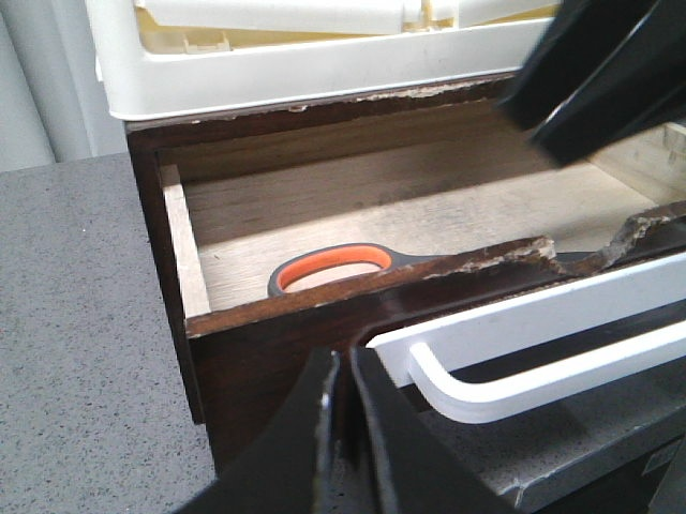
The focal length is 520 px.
[request] In the actual world, the open dark wooden drawer at [323, 315] is how far from pixel [91, 290]? Answer in cm. Roughly is fine.
[reply] 39
[request] In the actual world, pixel [456, 220] is how far from pixel [578, 235]? Answer in cm. Roughly is fine.
[reply] 8
[request] In the actual world, pixel [51, 251] is how far from pixel [208, 95]? Answer in cm. Roughly is fine.
[reply] 37
